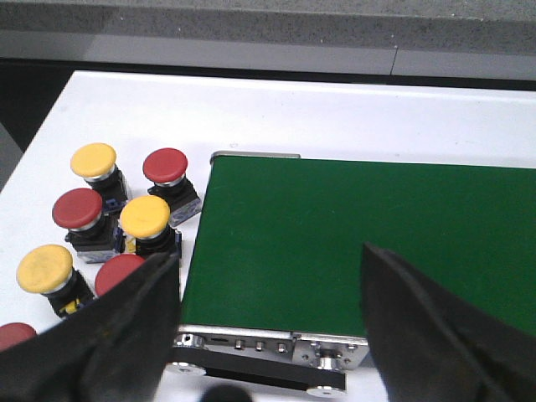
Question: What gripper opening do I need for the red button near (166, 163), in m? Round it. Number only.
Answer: 0.04

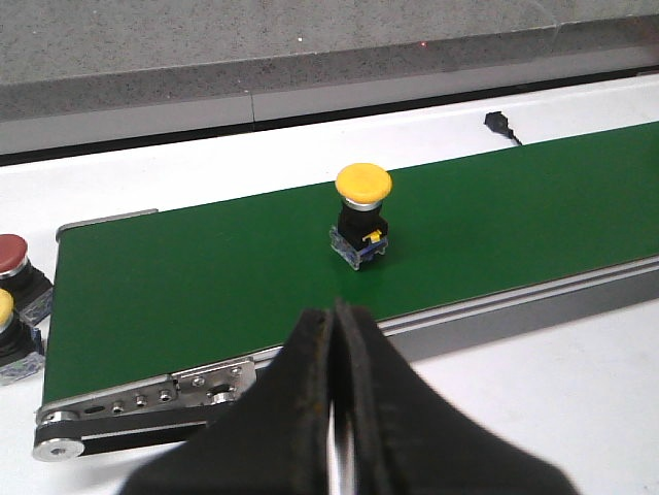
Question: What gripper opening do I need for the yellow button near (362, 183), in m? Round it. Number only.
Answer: 0.04

